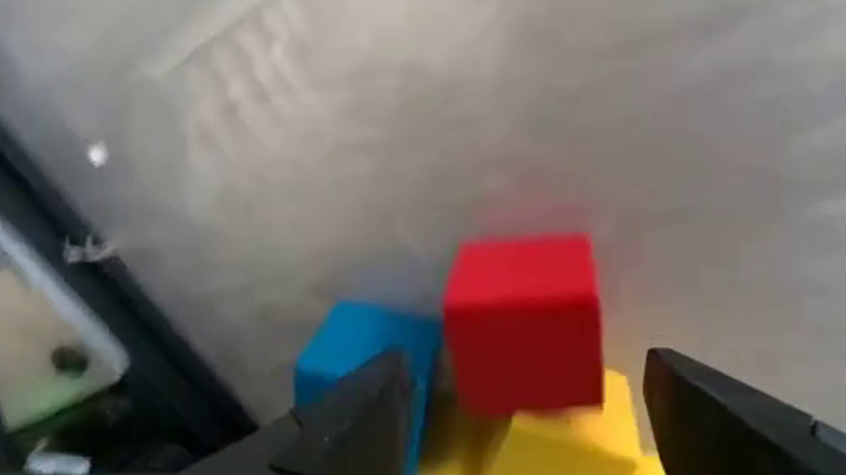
A point one quarter of the way from the yellow block located at column 564, row 457 toward the blue cube located at column 363, row 328 lies on which side of the yellow block located at column 564, row 457, left or right? Return JSON.
Answer: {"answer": "left"}
For an observer opposite the camera and looking at it, does the red block located at column 522, row 297 appear to the right of the blue cube located at column 363, row 328? Return JSON.
Answer: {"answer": "no"}
Does the right side of the frame lie nearer to the yellow block located at column 564, row 457 than the left side does? Return JSON.
Answer: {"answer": "yes"}
